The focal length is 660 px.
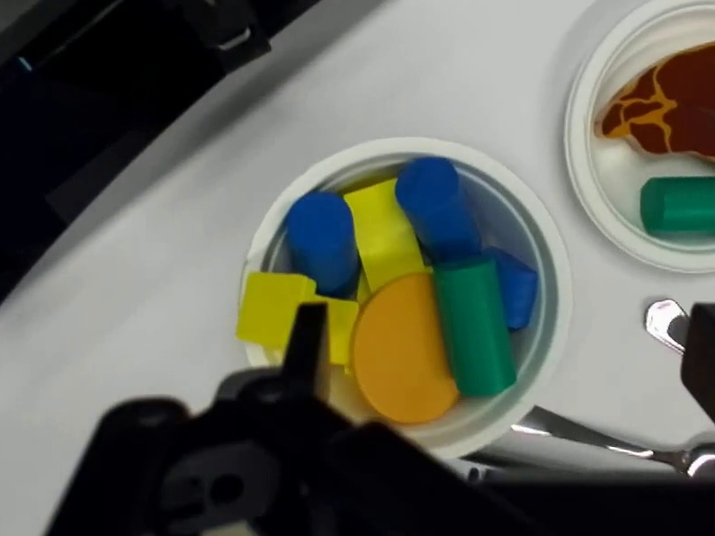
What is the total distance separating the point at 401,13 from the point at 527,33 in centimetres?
6.8

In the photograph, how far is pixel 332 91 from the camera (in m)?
0.347

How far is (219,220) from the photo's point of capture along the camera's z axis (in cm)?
35.5

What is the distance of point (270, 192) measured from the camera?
35.3cm

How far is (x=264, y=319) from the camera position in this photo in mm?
312

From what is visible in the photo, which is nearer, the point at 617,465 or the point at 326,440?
the point at 326,440

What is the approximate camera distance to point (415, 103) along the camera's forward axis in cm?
34.9

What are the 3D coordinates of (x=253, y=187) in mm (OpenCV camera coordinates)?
(-55, -43, 353)

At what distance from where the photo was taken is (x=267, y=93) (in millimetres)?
345

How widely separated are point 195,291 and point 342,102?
0.129 metres

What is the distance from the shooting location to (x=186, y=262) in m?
0.358

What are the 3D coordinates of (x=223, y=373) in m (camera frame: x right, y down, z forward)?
(-0.074, 0.058, 0.369)

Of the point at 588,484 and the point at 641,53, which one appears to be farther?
the point at 641,53

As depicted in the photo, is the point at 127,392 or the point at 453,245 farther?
the point at 127,392

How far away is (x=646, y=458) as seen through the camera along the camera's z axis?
1.260ft

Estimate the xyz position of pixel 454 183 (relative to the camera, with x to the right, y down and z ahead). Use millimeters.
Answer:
(46, -39, 307)

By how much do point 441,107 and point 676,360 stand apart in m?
0.201

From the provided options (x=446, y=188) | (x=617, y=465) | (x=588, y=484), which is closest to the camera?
(x=588, y=484)

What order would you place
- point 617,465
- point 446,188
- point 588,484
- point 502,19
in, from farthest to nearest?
point 617,465, point 502,19, point 446,188, point 588,484

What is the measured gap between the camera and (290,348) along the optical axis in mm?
134

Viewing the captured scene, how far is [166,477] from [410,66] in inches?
11.43

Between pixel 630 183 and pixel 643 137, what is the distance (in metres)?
0.028

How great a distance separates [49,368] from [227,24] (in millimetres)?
218
